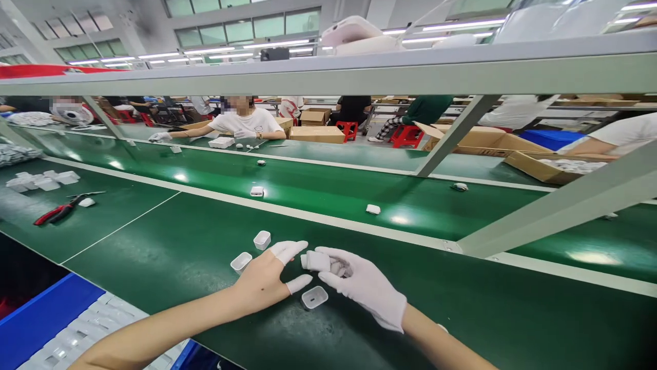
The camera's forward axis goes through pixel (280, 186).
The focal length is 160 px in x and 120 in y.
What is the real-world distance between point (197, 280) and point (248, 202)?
300mm

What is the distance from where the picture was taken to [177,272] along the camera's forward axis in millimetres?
354

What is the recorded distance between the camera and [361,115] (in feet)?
8.83

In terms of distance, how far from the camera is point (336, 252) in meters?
0.27

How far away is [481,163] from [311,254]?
118.7 centimetres

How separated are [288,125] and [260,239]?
64.51 inches

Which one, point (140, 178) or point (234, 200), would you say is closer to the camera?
point (234, 200)

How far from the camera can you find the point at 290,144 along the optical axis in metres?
1.07

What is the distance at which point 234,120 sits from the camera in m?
1.22

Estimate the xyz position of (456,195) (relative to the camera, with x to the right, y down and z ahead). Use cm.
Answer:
(64.6, 4.6, 59.9)

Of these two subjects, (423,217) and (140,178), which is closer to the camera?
(423,217)

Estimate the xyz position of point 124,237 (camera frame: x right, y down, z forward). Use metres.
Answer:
(-0.431, 0.187, 0.451)

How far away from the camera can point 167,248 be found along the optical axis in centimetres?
41.4

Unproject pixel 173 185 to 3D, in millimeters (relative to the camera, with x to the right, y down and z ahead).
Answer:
(-455, -4, 690)

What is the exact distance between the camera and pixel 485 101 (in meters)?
0.48

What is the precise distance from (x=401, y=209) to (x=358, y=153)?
0.59 m

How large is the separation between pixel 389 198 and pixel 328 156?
467 millimetres

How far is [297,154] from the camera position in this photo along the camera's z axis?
3.144ft

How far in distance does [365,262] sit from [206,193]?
1.839 feet

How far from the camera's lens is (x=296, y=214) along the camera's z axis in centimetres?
50.7
